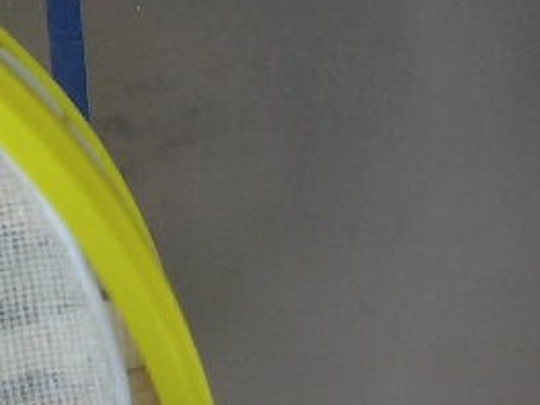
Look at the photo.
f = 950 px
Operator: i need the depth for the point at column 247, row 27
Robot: 28.2 centimetres
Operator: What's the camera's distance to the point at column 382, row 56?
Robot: 29.2 centimetres
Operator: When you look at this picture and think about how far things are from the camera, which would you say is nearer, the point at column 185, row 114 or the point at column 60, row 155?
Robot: the point at column 60, row 155
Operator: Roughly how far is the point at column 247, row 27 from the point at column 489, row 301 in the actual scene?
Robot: 11.9 centimetres
